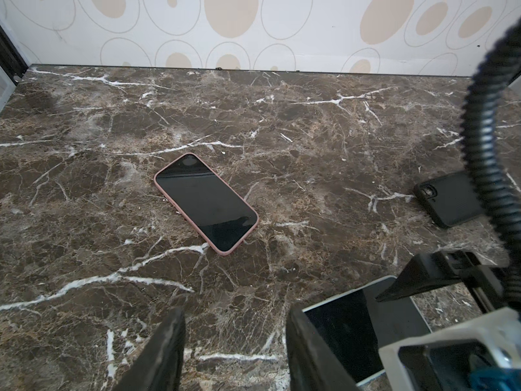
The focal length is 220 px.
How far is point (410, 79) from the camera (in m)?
0.527
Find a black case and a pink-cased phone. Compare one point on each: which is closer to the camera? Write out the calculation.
Black case: pixel (446, 196), depth ≈ 35.2 cm
Pink-cased phone: pixel (223, 253), depth ≈ 27.0 cm
Comparison: 27.0 < 35.2
Closer to the camera: pink-cased phone
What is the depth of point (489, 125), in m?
0.084
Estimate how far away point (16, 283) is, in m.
0.240
